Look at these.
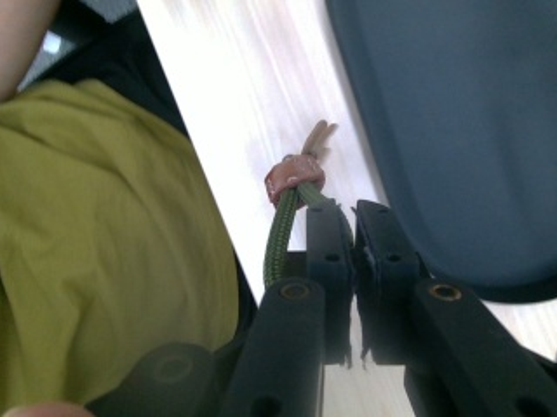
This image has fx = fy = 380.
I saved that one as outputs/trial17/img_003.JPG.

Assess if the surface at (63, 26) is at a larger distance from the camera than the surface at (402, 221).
yes
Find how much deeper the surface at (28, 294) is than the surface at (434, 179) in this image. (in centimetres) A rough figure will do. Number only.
9
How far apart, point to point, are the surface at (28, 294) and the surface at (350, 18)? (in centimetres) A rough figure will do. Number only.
35
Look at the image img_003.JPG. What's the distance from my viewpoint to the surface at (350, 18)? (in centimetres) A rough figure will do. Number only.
26
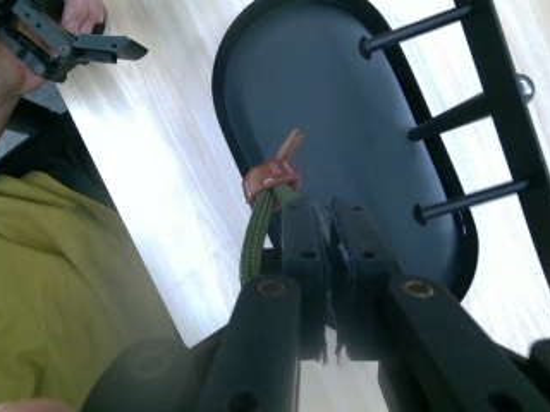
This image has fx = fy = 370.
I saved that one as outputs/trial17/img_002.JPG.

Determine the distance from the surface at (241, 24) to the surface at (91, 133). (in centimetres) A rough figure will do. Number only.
17
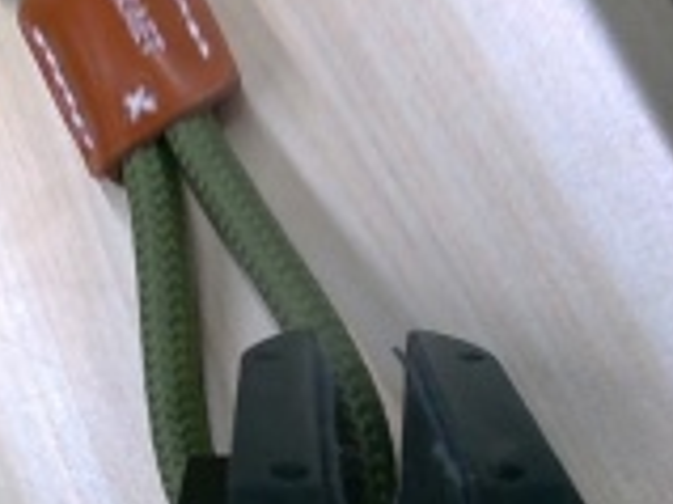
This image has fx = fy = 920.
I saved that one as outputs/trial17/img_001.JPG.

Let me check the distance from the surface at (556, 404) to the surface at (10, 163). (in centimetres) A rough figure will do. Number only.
9
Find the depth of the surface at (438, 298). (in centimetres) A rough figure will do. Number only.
12
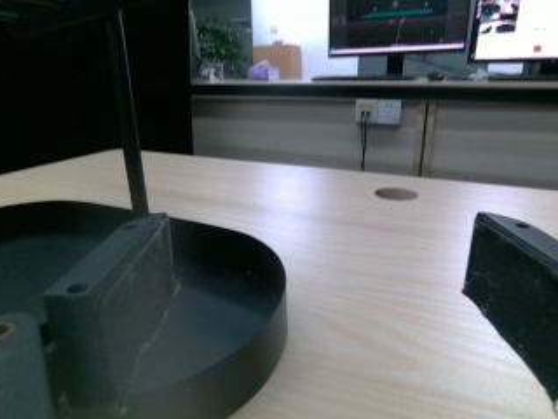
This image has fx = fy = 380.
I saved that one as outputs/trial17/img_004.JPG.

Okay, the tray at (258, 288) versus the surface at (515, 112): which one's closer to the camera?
tray at (258, 288)
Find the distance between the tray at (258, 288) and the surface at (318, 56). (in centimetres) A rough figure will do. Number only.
200
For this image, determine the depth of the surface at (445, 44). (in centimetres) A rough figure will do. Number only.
153
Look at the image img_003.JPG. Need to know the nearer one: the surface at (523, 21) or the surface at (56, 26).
surface at (523, 21)
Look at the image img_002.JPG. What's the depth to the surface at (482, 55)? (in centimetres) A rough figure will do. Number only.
14
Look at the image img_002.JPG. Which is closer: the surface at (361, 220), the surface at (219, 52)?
surface at (361, 220)
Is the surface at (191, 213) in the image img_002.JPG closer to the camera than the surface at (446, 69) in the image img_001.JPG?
no
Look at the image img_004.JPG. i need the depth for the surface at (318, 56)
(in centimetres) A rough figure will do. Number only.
204
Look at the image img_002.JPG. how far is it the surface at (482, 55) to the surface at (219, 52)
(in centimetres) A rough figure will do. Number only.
22
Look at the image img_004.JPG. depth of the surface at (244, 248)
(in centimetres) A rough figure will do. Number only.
26
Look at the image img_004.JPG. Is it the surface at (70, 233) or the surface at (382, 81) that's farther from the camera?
surface at (382, 81)
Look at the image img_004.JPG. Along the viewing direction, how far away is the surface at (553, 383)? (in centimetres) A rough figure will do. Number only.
7
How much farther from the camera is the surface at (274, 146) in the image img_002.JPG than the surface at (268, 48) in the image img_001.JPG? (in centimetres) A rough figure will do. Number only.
19
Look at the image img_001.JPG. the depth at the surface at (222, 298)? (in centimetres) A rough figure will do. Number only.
13
